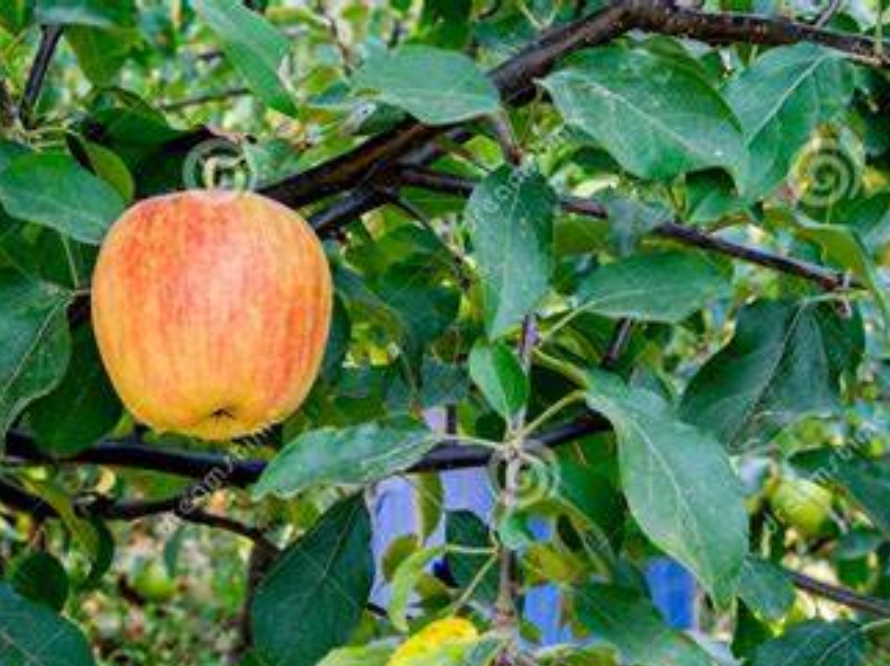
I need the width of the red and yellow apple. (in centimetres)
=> 7.3 cm
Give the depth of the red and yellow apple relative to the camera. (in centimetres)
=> 81.8 cm
